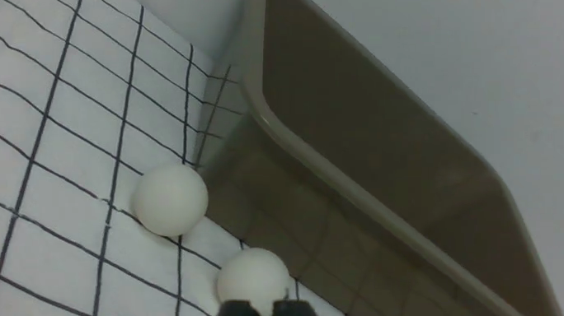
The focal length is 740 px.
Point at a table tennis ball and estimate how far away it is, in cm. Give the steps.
Position in the image: (171, 196)
Opposite edges: (143, 225), (196, 173)
Apparent size = sqrt((196 - 143)^2 + (225 - 173)^2) = 74 px
Actual size: about 4.0 cm
Distance from the camera = focal length * actual size / apparent size = 740 * 4.0 / 74 = 40.0 cm
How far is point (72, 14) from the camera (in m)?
0.50
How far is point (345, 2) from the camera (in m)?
0.58
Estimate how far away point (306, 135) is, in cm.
62.8
